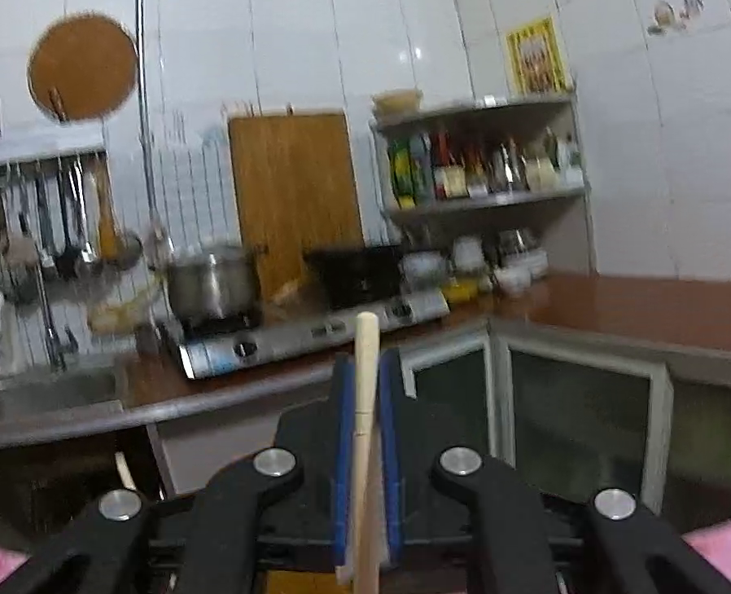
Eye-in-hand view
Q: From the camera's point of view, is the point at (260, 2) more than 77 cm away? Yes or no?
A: yes
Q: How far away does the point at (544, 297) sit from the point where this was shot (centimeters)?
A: 148.9 cm
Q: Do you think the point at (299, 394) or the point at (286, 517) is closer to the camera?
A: the point at (286, 517)
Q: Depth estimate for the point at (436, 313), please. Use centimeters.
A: 135.6 cm
